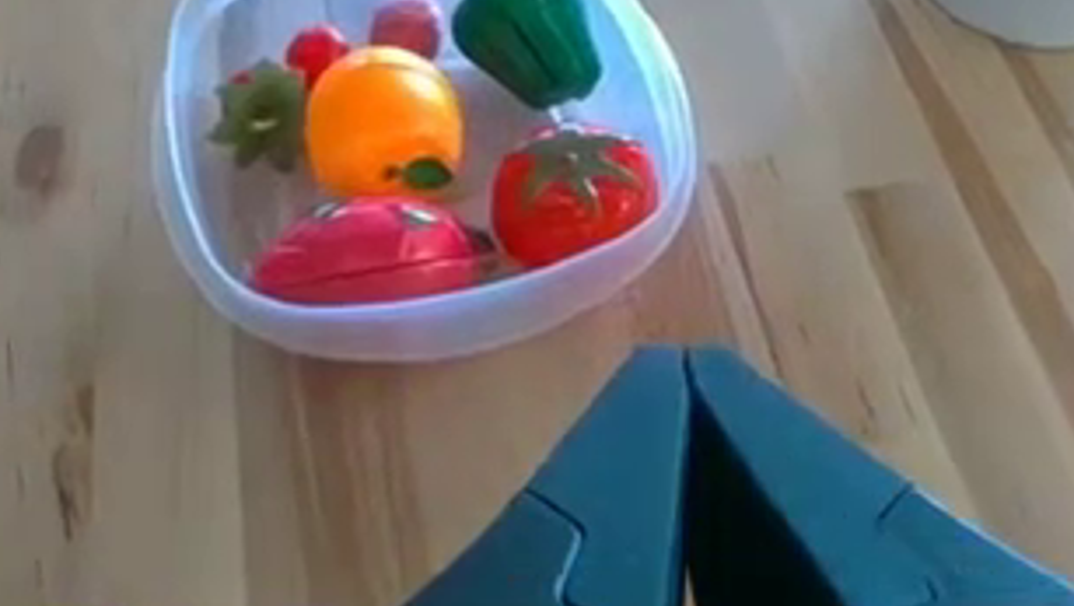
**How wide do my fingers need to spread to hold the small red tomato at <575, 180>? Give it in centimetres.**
5.8 cm

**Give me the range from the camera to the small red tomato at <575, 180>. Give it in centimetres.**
37.4 cm

